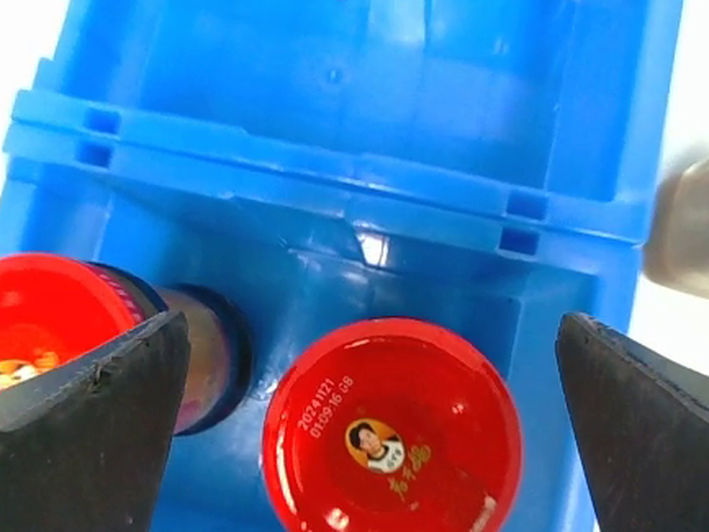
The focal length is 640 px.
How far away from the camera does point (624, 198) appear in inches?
7.33

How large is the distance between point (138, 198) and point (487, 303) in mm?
156

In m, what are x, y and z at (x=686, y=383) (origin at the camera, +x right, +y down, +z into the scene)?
(0.051, 0.018, 0.097)

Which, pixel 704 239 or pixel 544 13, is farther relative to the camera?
pixel 544 13

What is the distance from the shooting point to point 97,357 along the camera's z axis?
0.376 ft

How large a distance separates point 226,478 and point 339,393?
0.160 meters

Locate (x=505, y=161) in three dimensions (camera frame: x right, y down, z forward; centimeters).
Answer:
(7.1, -4.9, 29.8)

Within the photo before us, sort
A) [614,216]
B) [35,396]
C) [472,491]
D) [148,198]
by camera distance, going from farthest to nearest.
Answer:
[148,198] → [614,216] → [472,491] → [35,396]

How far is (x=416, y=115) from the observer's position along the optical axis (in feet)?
0.998

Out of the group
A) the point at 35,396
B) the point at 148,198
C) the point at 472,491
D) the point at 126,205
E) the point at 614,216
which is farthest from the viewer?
the point at 126,205

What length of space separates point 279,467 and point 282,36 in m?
0.226

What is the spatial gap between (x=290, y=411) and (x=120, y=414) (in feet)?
0.176

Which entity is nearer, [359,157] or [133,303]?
[133,303]

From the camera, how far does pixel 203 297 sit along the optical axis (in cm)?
27.5

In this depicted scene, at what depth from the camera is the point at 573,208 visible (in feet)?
0.614

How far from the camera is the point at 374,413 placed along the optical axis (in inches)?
6.18

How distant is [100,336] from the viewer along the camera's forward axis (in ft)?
0.546

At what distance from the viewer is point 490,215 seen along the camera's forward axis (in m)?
0.190

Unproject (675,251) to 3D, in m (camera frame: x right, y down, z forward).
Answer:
(0.136, -0.006, 0.266)

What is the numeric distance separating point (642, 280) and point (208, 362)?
0.197 meters

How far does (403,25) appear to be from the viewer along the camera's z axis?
0.310 meters

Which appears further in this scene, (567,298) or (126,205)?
(126,205)

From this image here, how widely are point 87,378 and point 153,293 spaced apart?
0.094 m
